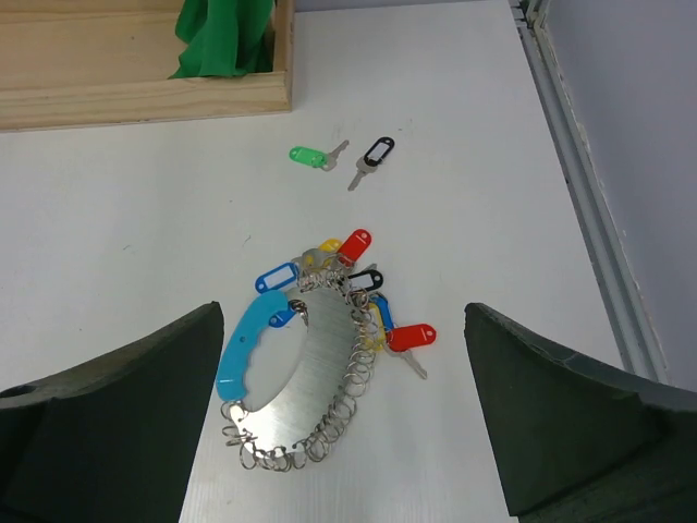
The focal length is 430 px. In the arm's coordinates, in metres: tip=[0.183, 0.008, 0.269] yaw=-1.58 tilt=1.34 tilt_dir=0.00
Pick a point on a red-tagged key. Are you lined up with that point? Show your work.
Red-tagged key: at (403, 338)
Going straight down, the gripper lands at: (361, 407)
Error right in the picture: about 0.041 m
Error up in the picture: about 0.062 m
Picture right, in the arm's axes = (cos(yaw), sin(yaw)) = (cos(-1.58), sin(-1.58)) = (-0.009, -1.000)
Picture up, in the arm's axes = (-sin(yaw), cos(yaw)) = (1.000, -0.009)
Move = error right * picture right + error up * picture up = 0.041 * (-0.009, -1.000) + 0.062 * (1.000, -0.009) = (0.062, -0.042) m
New position = tip + move = (0.183, 0.008) + (0.062, -0.042) = (0.245, -0.034) m
Distance to move = sqrt(0.062^2 + (-0.042)^2) = 0.075 m
Lined up (within 0.02 m)? 0.075 >= 0.02, so no
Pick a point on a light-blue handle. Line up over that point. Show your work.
Light-blue handle: at (272, 302)
Going straight down, the gripper lands at: (361, 407)
Error right in the picture: about -0.087 m
Error up in the picture: about 0.101 m
Picture right, in the arm's axes = (cos(yaw), sin(yaw)) = (cos(-1.58), sin(-1.58)) = (-0.009, -1.000)
Picture up, in the arm's axes = (-sin(yaw), cos(yaw)) = (1.000, -0.009)
Move = error right * picture right + error up * picture up = -0.087 * (-0.009, -1.000) + 0.101 * (1.000, -0.009) = (0.102, 0.086) m
New position = tip + move = (0.183, 0.008) + (0.102, 0.086) = (0.285, 0.094) m
Distance to move = sqrt(0.102^2 + 0.086^2) = 0.133 m
Already lined up (within 0.02 m)? 0.133 >= 0.02, so no
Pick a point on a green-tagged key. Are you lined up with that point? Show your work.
Green-tagged key: at (308, 157)
Going straight down, the gripper lands at: (361, 407)
Error right in the picture: about -0.059 m
Error up in the picture: about 0.287 m
Picture right, in the arm's axes = (cos(yaw), sin(yaw)) = (cos(-1.58), sin(-1.58)) = (-0.009, -1.000)
Picture up, in the arm's axes = (-sin(yaw), cos(yaw)) = (1.000, -0.009)
Move = error right * picture right + error up * picture up = -0.059 * (-0.009, -1.000) + 0.287 * (1.000, -0.009) = (0.288, 0.056) m
New position = tip + move = (0.183, 0.008) + (0.288, 0.056) = (0.471, 0.064) m
Distance to move = sqrt(0.288^2 + 0.056^2) = 0.293 m
Lined up (within 0.02 m)? 0.293 >= 0.02, so no
